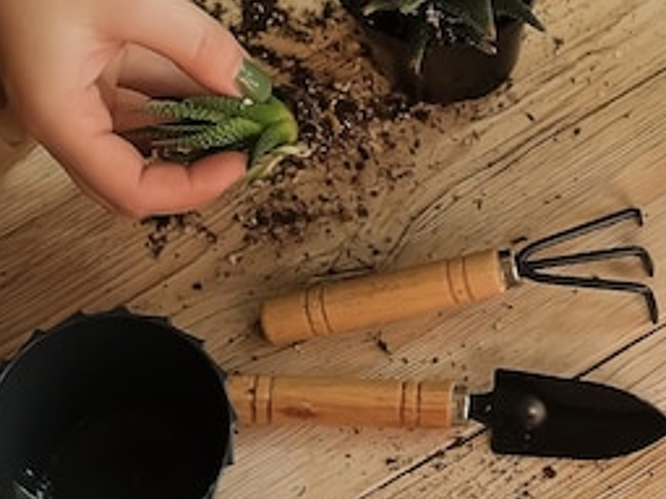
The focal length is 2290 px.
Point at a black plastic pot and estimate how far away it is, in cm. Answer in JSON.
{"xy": [450, 58], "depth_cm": 101.9}
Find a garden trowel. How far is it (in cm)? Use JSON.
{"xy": [458, 406], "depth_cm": 99.7}
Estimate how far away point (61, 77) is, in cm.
98.2
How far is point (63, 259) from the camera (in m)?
1.036
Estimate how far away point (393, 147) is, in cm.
105.7
